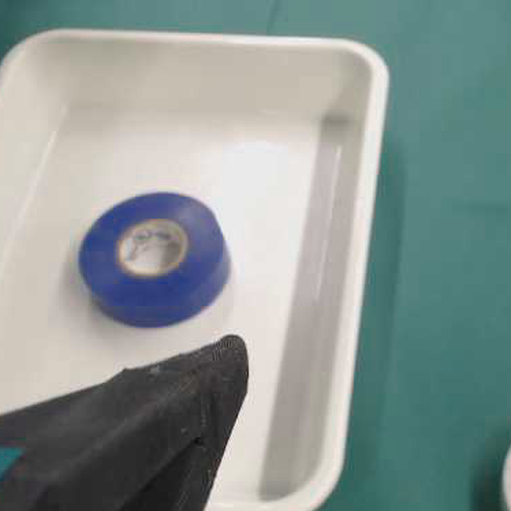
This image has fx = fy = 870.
Grasp planning: width of the blue roll? 7.3 cm
Where along the depth axis is the blue roll, counting from the camera? 46.8 cm
